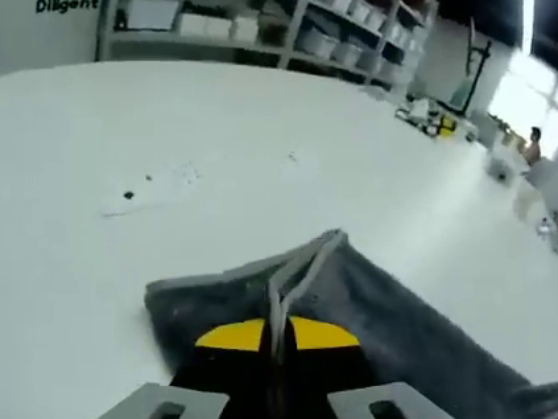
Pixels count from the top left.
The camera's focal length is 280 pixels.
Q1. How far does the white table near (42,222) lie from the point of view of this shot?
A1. 7.0 in

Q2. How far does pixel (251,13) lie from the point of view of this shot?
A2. 85.9 in

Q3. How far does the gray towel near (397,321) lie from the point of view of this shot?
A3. 7.9 in

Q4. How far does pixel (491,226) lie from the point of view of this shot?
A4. 17.7 in

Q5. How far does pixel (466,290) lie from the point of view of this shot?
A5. 10.8 in

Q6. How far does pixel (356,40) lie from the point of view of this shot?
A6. 131.4 in

